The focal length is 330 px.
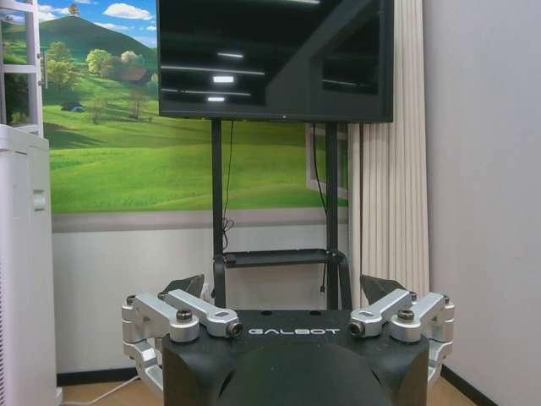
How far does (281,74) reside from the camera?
1.309 metres

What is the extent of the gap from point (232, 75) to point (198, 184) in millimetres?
509

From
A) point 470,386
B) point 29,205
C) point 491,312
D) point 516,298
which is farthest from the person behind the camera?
point 470,386

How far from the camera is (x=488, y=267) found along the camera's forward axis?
125.3 centimetres

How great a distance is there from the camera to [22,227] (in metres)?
1.009

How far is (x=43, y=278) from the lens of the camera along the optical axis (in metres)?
1.142

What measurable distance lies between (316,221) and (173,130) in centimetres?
79.1

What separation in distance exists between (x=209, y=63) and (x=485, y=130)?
1.083 metres

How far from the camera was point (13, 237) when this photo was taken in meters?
0.959

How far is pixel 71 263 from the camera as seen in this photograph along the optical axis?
145.4cm

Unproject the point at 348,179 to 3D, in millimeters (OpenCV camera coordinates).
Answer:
(389, -122, 1559)

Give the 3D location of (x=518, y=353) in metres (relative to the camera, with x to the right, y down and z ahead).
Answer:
(0.875, 0.515, 1.138)

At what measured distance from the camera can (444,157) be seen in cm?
146.2

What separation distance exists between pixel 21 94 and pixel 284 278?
1.413 meters

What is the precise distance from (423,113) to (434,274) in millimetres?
752

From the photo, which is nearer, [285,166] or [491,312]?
[491,312]

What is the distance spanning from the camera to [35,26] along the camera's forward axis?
54.88 inches

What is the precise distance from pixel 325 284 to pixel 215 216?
63.4cm

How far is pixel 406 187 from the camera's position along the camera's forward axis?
1520 millimetres

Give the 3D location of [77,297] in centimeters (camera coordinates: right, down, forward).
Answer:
(-84.2, 40.9, 146.4)

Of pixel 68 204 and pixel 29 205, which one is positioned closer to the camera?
pixel 29 205

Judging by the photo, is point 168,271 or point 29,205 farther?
point 168,271

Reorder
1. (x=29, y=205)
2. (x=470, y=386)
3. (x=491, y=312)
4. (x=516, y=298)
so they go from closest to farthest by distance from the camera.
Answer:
(x=29, y=205) → (x=516, y=298) → (x=491, y=312) → (x=470, y=386)
